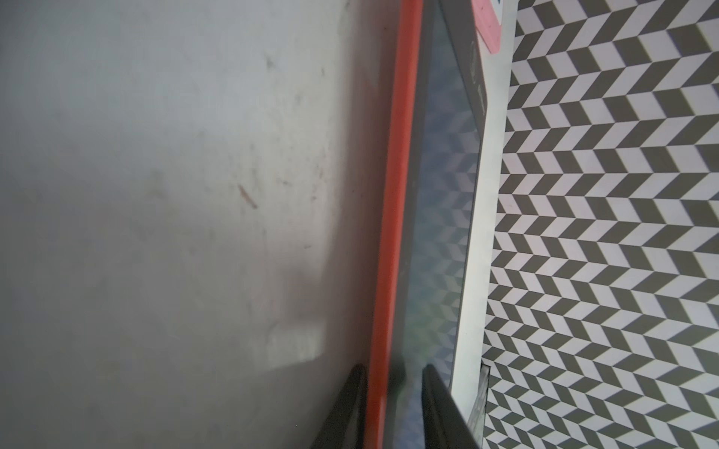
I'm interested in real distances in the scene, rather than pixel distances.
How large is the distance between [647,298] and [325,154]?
45.7cm

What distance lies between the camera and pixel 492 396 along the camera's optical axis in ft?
1.56

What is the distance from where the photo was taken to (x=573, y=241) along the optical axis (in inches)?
14.05

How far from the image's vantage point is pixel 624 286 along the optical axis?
336mm

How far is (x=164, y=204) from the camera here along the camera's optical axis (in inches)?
1.56

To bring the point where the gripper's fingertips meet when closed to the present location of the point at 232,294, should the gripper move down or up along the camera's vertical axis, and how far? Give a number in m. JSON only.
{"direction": "up", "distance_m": 0.040}

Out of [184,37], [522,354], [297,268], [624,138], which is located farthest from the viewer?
[522,354]

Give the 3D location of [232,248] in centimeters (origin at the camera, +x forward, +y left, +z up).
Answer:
(4.8, 2.8, -0.2)

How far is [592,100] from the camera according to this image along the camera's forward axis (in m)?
0.31

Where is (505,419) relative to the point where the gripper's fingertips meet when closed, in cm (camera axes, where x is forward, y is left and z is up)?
(37.8, -24.2, -27.0)

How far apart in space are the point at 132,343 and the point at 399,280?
0.190 ft

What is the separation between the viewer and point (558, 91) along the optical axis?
0.33 metres

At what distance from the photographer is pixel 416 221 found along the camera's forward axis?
81 millimetres

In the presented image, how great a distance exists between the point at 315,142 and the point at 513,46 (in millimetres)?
405

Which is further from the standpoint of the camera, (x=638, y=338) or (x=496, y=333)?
(x=496, y=333)

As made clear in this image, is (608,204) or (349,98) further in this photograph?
(608,204)

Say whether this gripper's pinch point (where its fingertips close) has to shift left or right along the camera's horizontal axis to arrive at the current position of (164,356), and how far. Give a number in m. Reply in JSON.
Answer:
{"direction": "left", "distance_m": 0.036}

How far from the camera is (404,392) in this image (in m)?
0.09

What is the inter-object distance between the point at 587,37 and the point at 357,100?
1.316 feet

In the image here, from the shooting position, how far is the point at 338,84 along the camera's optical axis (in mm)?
64

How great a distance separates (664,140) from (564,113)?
0.343 ft

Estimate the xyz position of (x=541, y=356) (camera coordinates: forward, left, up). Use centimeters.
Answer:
(41.6, -27.2, -18.4)

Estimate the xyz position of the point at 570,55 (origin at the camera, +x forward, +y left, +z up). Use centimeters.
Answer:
(31.7, -24.3, 21.6)

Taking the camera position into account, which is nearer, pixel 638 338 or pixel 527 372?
pixel 638 338

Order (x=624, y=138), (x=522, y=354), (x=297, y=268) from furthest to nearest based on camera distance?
1. (x=522, y=354)
2. (x=624, y=138)
3. (x=297, y=268)

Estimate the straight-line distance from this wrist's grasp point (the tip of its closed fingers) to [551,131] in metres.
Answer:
0.39

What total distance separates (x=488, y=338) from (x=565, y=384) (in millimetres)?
124
